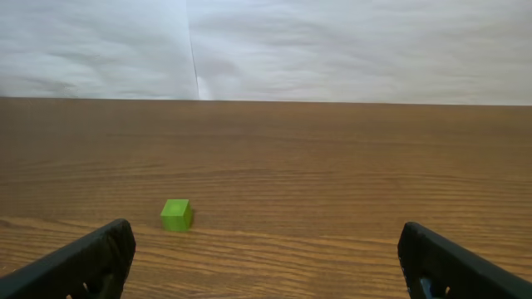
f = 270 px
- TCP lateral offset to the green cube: left by 102 millimeters
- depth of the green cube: 306 millimeters
